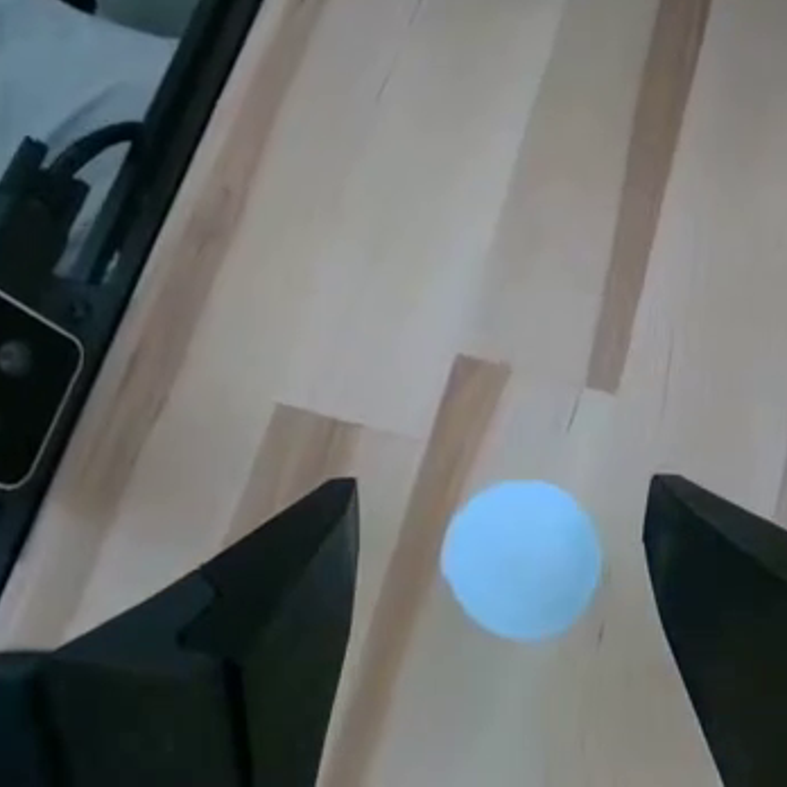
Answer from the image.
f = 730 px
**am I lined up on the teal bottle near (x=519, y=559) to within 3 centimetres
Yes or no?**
Yes

